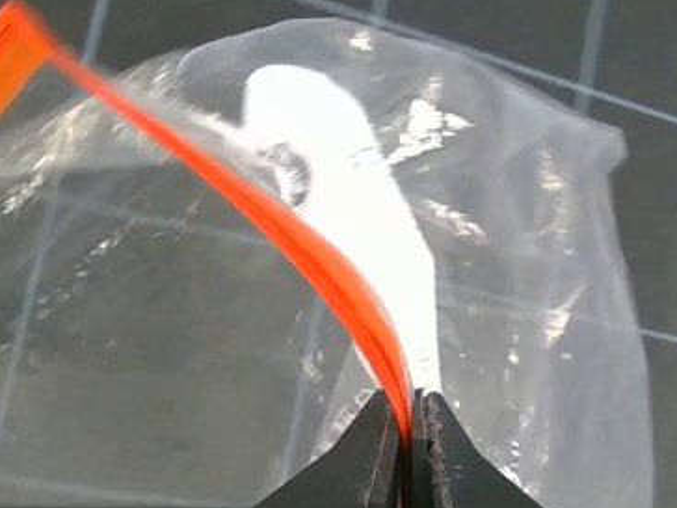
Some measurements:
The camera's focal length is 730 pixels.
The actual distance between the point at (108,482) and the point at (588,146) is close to 25.6 cm.
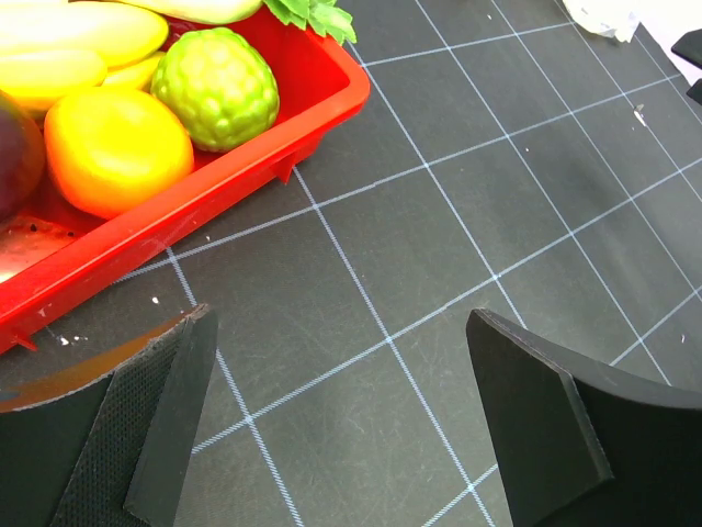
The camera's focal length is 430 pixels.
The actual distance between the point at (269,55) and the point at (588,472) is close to 30.2 cm.
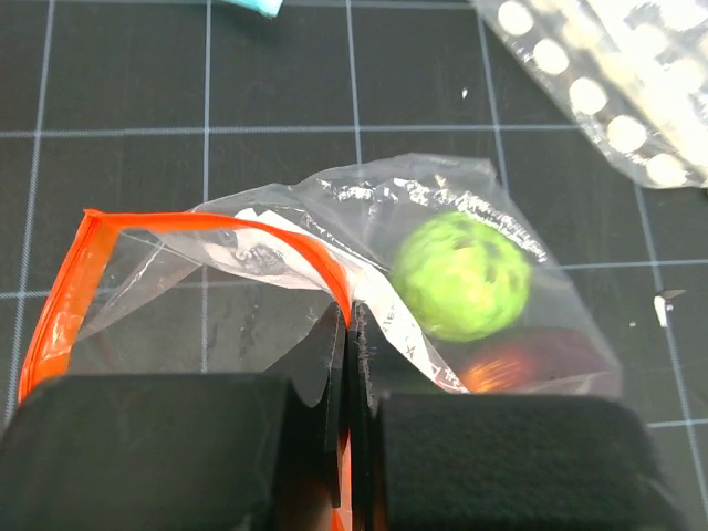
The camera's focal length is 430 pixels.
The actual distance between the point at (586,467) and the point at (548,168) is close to 32.3 cm.
